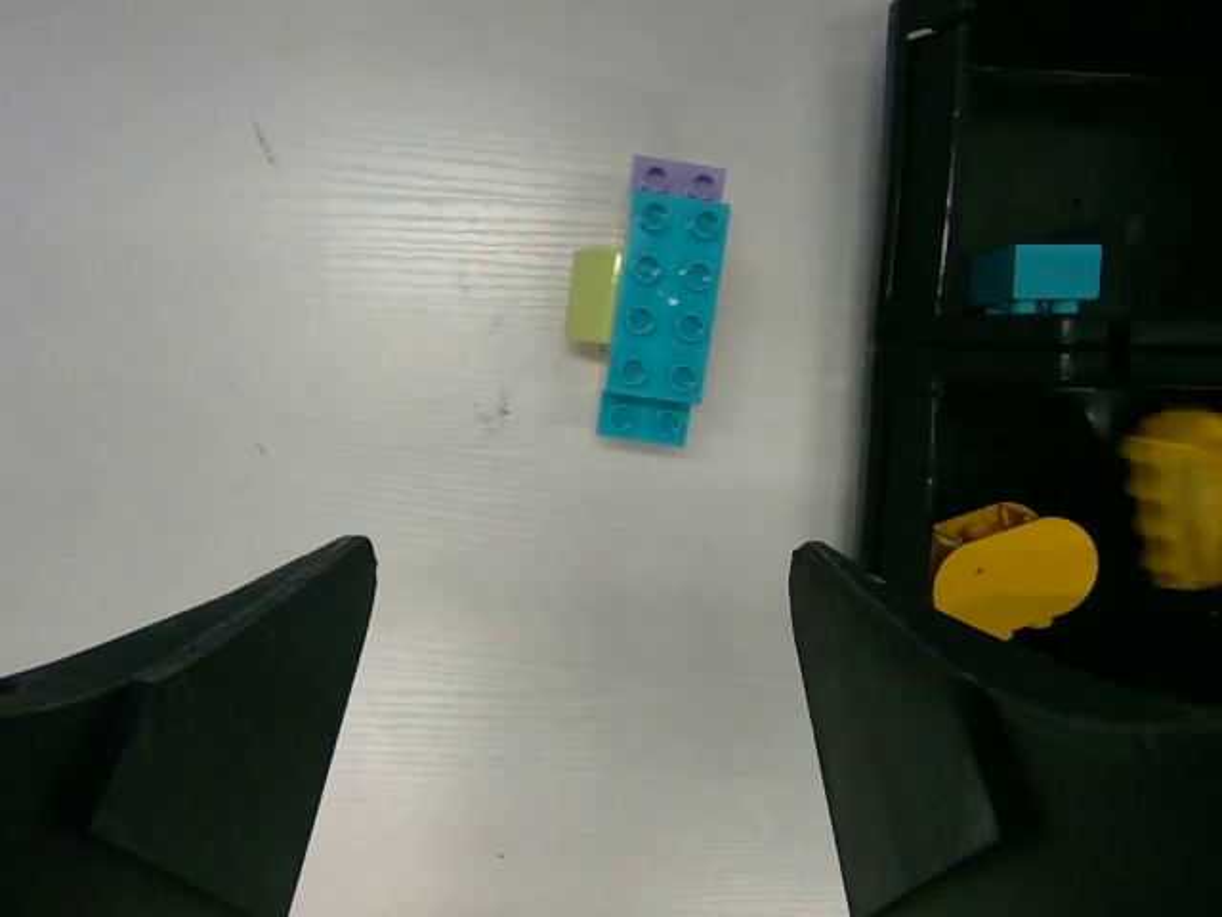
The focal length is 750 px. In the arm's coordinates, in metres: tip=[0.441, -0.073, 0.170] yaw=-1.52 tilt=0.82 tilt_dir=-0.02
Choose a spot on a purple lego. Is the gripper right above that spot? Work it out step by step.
Purple lego: pixel (663, 176)
Going straight down, the gripper lands at: (560, 487)
Error right in the picture ~ 0.032 m
Error up in the picture ~ 0.107 m
Picture right, in the arm's axes = (cos(yaw), sin(yaw)) = (cos(-1.52), sin(-1.52)) = (0.051, -0.999)
Picture up, in the arm's axes = (-sin(yaw), cos(yaw)) = (0.999, 0.051)
Move = error right * picture right + error up * picture up = 0.032 * (0.051, -0.999) + 0.107 * (0.999, 0.051) = (0.109, -0.027) m
Target = tip + move = (0.441, -0.073) + (0.109, -0.027) = (0.550, -0.100) m
Distance to move = sqrt(0.109**2 + (-0.027)**2) = 0.112 m
Lined up (within 0.02 m)? 0.112 >= 0.02, so no
